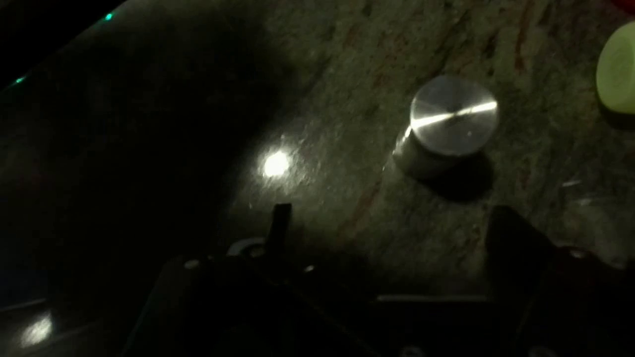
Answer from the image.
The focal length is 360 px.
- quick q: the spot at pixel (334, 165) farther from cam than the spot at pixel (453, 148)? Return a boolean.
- True
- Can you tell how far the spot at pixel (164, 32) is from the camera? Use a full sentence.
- Measured from the camera, the spot at pixel (164, 32) is 30.2 cm away.
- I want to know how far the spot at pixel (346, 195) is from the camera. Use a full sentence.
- Measured from the camera, the spot at pixel (346, 195) is 27.2 cm away.
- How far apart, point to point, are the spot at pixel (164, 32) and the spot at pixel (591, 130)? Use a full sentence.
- The spot at pixel (164, 32) and the spot at pixel (591, 130) sit about 33.8 cm from each other.
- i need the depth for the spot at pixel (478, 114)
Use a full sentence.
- The image puts the spot at pixel (478, 114) at a depth of 17.5 cm.
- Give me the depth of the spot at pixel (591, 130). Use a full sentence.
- Judging by eye, the spot at pixel (591, 130) is 26.3 cm from the camera.
